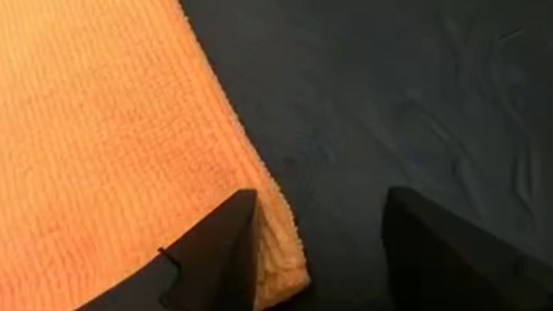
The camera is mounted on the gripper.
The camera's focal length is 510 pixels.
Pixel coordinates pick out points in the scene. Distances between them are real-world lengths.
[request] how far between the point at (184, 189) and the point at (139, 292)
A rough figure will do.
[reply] about 0.05 m
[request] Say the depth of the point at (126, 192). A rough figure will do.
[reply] about 0.11 m
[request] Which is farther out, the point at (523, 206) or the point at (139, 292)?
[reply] the point at (523, 206)
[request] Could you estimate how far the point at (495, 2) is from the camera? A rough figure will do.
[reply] about 0.12 m
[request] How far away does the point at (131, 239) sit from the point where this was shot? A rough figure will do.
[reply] about 0.11 m
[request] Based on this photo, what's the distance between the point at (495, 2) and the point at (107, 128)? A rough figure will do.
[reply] about 0.10 m
